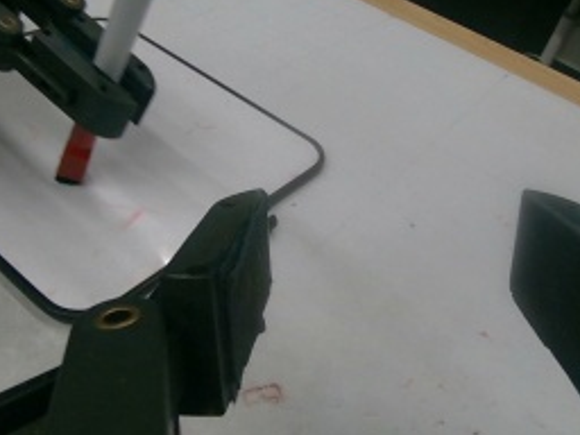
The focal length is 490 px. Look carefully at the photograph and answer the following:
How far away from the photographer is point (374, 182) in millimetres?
274

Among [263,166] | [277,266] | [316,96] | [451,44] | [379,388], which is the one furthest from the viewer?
[451,44]

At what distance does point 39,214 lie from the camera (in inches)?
8.89

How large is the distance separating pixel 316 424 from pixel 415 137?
199mm

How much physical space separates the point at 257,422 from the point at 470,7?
6.123ft

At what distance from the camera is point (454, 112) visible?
0.34m

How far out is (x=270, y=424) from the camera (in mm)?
175

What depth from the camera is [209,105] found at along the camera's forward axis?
300 mm

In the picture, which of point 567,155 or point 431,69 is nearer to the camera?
point 567,155

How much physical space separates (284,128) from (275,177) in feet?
0.15

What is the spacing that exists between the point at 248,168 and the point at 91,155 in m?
0.08

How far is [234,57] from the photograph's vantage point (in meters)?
0.35

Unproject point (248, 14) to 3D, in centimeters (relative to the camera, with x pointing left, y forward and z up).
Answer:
(3.3, 40.0, 16.3)

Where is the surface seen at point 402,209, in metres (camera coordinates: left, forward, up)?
(-0.061, 0.261, 0.004)

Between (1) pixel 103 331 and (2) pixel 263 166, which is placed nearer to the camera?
(1) pixel 103 331

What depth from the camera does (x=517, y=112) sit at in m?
0.35

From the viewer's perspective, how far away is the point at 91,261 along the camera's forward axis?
211mm

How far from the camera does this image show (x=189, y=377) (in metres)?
0.08

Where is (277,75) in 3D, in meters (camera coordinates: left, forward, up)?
(0.008, 0.340, 0.097)

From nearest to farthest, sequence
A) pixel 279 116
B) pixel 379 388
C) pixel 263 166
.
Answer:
pixel 379 388
pixel 263 166
pixel 279 116

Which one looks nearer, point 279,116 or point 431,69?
point 279,116

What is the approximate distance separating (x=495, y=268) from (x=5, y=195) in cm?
22.9

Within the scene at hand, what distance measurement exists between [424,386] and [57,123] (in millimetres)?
222
